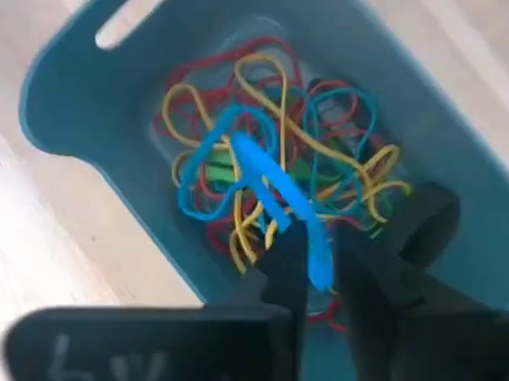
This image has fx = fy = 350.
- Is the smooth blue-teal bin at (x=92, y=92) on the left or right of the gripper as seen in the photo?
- left
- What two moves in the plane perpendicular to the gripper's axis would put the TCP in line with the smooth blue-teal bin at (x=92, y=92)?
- left by 105 mm, up by 38 mm
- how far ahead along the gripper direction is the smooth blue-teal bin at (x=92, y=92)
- around 84 mm
